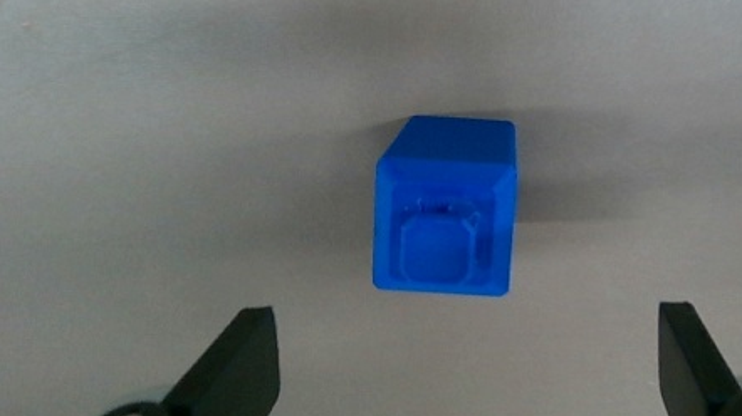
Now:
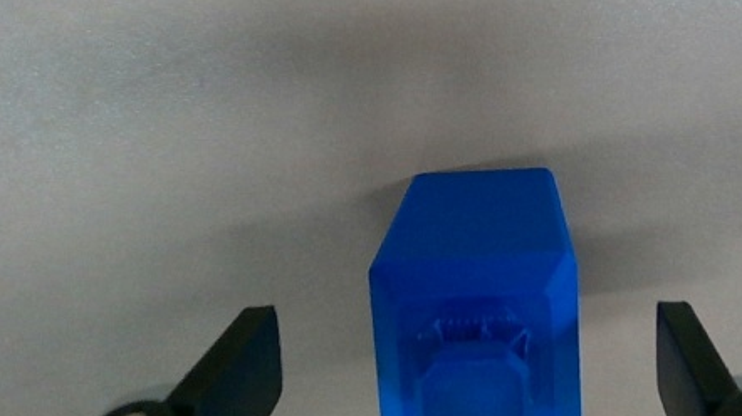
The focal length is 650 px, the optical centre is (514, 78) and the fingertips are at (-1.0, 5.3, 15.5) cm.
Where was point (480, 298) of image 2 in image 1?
[449, 188]
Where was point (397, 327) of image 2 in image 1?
[391, 200]
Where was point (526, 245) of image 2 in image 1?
[485, 159]
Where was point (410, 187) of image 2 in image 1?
[407, 122]
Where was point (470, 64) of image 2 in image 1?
[460, 38]
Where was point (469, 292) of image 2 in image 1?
[442, 184]
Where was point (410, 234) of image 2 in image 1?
[404, 147]
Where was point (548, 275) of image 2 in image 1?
[496, 179]
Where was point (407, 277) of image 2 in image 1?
[401, 170]
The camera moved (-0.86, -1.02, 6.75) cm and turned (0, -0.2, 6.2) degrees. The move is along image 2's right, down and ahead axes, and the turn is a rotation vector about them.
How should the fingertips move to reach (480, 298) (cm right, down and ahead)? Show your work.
Match in image 1: (449, 188)
Lens distortion: small
With the camera's turn undone = (449, 188) rotated by (0, 0.2, -6.2) degrees = (464, 194)
Shift in y = 194 - 298 = -104 px
Pixels from centre = 194 - 78 = 116 px
Depth = (focal length · move down - pixels from centre · move ahead) / shift = (650 · (-1.02) - 116 · 6.75) / (-104) = (-663 - 783) / (-104) = -1446 / (-104) = 13.9 cm
Right of the camera = (x - centre x) · depth / focal length = (480 - 514) · 13.9 / 650 = -0.7 cm
Down from the camera = (y - centre y) · depth / focal length = (298 - 78) · 13.9 / 650 = 4.7 cm
From the fingertips = (right, down, depth) - fingertips = (-0.7, 4.7, 13.9) - (-1.0, 5.3, 15.5) = (0.3, -0.6, -1.6) cm
Between the fingers? yes
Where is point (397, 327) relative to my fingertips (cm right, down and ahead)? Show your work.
Match in image 1: (391, 200)
Lens distortion: small
With the camera's turn undone = (391, 200) rotated by (0, 0.2, -6.2) degrees = (407, 212)
Shift in y = 212 - 327 = -115 px
Pixels from centre = 212 - 78 = 134 px
Depth = (focal length · move down - pixels from centre · move ahead) / shift = (650 · (-1.02) - 134 · 6.75) / (-115) = (-663 - 904.5) / (-115) = -1567.5 / (-115) = 13.6 cm
Right of the camera = (x - centre x) · depth / focal length = (397 - 514) · 13.6 / 650 = -2.4 cm
Down from the camera = (y - centre y) · depth / focal length = (327 - 78) · 13.6 / 650 = 5.2 cm
From the fingertips = (right, down, depth) - fingertips = (-2.4, 5.2, 13.6) - (-1.0, 5.3, 15.5) = (-1.4, -0.1, -1.9) cm
Between the fingers? yes
